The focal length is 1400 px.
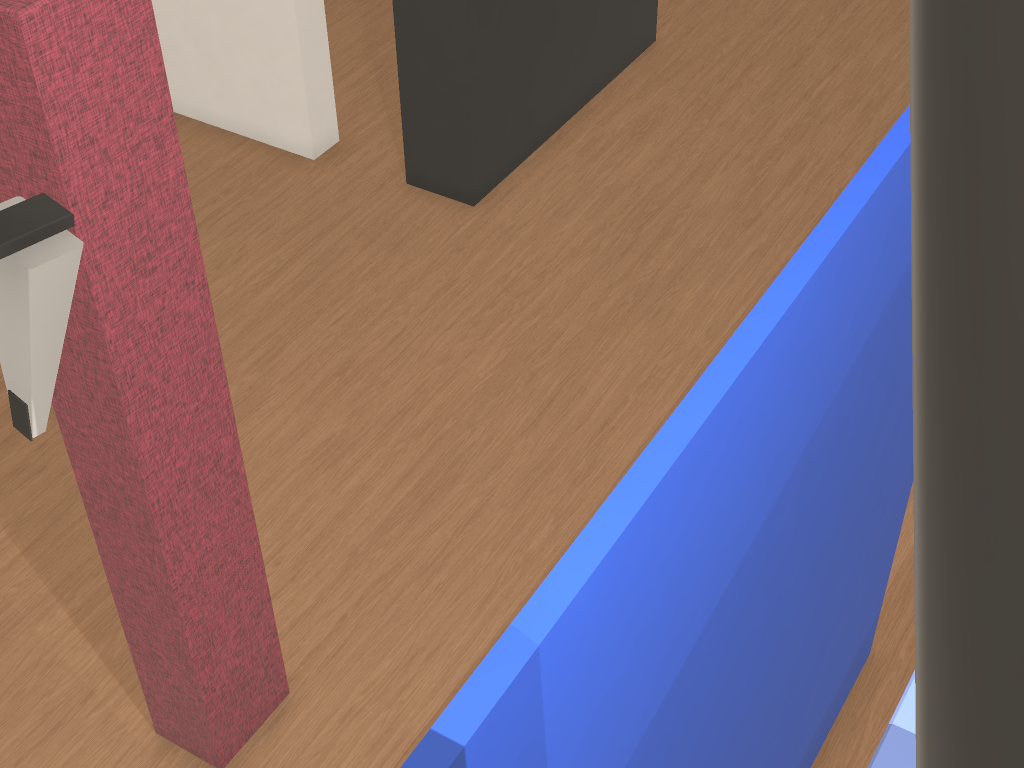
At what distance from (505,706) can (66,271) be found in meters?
0.34

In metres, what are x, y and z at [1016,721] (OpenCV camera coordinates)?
(0.122, 0.082, 0.339)

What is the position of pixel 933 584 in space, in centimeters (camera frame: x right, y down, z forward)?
(10.2, 4.9, 34.0)

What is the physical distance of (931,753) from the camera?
382 millimetres

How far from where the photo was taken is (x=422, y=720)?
1.93 metres

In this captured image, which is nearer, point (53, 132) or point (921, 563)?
point (921, 563)

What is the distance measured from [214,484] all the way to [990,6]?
146.1cm

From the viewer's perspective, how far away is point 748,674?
4.121 feet

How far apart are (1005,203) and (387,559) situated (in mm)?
1937

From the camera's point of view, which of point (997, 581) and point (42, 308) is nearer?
point (997, 581)

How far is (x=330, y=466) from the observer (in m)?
2.30

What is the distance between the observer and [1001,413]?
28.6 centimetres

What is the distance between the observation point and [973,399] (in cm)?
29.0

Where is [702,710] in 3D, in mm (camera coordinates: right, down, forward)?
(155, 265, 1137)

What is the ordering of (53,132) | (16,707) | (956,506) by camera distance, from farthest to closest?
(16,707) > (53,132) > (956,506)

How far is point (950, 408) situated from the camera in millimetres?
300

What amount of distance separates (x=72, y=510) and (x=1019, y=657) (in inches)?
82.03

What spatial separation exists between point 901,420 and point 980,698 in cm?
121.6

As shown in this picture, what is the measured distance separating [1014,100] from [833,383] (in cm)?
91.8

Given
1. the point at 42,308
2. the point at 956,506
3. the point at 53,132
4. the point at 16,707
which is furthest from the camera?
the point at 16,707

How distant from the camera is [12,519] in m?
2.22

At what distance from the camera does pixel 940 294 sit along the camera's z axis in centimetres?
28.6
